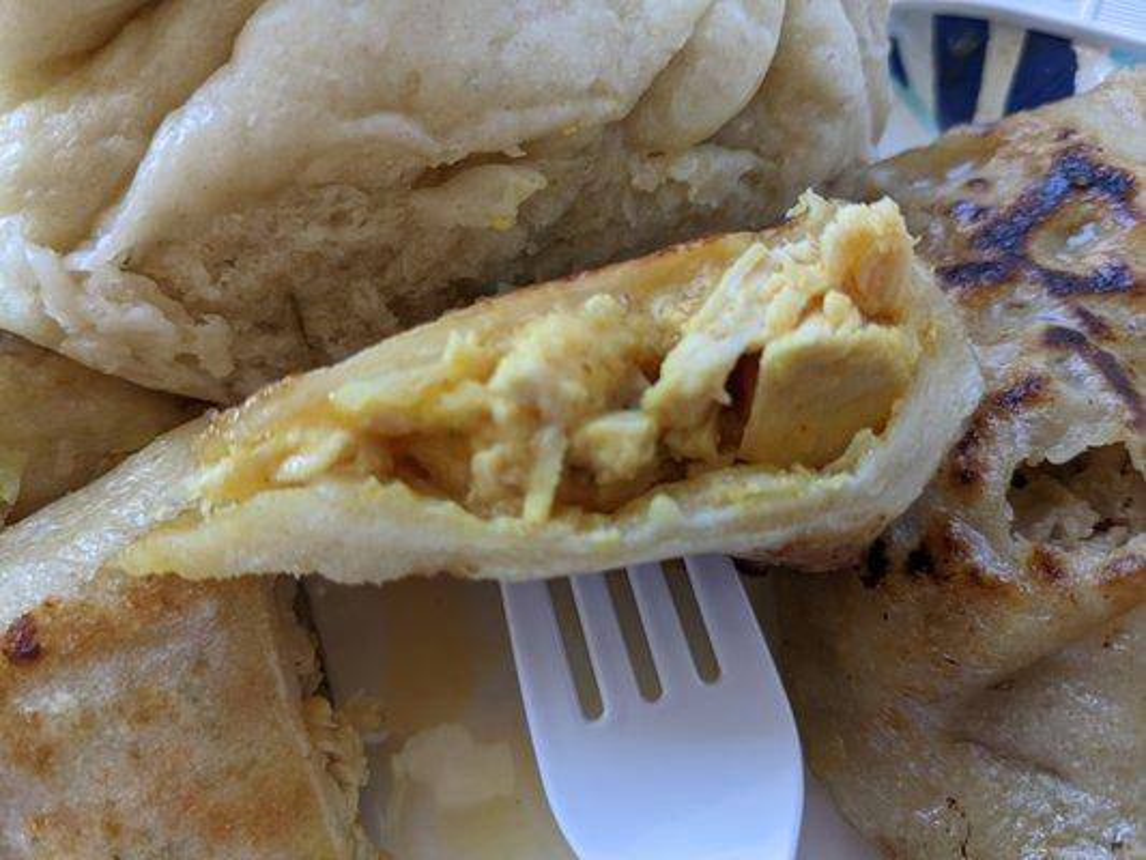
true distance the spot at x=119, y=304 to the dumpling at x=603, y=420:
55 mm
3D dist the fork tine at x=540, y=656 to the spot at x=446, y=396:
50 mm
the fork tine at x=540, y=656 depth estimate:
213 mm
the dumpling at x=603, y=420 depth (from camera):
171 mm
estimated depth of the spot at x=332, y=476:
173 mm
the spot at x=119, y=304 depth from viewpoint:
198 mm
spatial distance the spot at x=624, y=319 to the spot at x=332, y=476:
28 mm
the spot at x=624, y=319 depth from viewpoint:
178 mm
